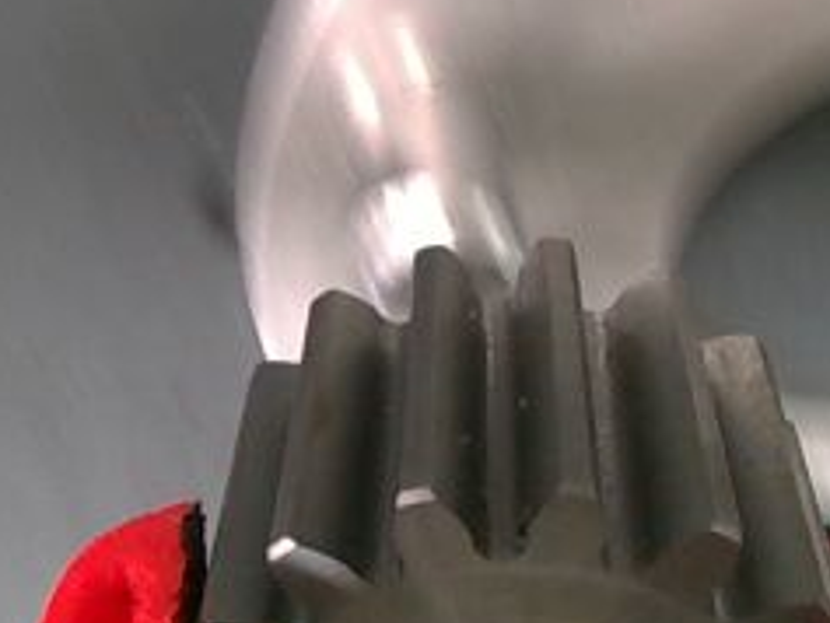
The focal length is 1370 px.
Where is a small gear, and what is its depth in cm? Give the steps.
Position in the image: (530, 607)
Edge pixels: (204, 622), (823, 546)
Size in pixels = √((823 - 204)² + (622 - 546)²) = 624 px
Actual size ≈ 3.6 cm
Distance = focal length · actual size / size in pixels = 1370 · 3.6 / 624 = 7.9 cm
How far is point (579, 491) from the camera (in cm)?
7.4
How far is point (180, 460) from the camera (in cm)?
17.1
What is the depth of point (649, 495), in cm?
7.9
